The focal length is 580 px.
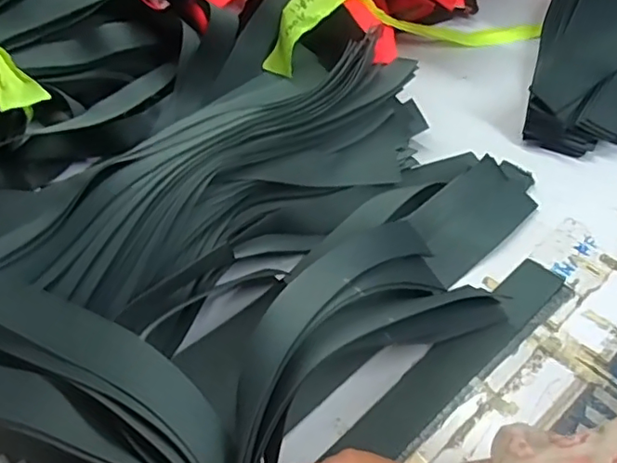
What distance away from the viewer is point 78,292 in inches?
18.82

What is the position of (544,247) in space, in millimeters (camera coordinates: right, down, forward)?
(219, 14, 539)

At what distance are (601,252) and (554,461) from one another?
0.847 feet

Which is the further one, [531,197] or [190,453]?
[531,197]

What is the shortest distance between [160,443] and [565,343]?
1.071 feet

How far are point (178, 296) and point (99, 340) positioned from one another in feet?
0.28

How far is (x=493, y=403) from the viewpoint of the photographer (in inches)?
18.12

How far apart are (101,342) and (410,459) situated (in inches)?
9.64

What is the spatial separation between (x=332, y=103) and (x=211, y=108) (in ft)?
0.44

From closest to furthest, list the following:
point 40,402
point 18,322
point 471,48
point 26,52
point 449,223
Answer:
point 40,402
point 18,322
point 449,223
point 26,52
point 471,48

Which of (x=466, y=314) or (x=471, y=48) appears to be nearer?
(x=466, y=314)

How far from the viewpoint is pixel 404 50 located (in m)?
0.72

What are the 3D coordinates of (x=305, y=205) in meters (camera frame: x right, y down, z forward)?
(-0.003, -0.025, 0.555)

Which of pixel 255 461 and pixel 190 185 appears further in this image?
pixel 190 185

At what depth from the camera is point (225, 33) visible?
0.63 meters

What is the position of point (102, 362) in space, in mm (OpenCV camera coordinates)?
(-146, 92, 414)

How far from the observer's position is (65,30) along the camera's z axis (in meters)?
0.66

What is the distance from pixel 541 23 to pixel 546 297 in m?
0.41

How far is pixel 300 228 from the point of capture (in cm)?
56.2

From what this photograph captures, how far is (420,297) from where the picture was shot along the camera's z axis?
478 millimetres

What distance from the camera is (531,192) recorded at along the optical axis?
0.57 metres

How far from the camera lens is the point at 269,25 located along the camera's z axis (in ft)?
2.16

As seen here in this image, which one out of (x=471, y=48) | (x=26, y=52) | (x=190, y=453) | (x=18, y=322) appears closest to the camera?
(x=190, y=453)
